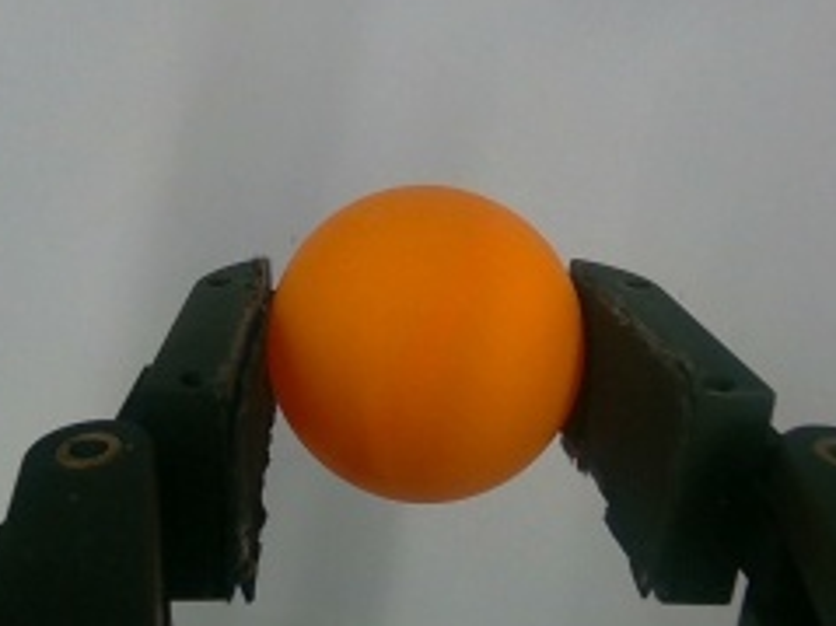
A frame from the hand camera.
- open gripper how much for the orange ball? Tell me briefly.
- 3.3cm, roughly.
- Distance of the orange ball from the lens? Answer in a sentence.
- Its depth is about 7.5cm.
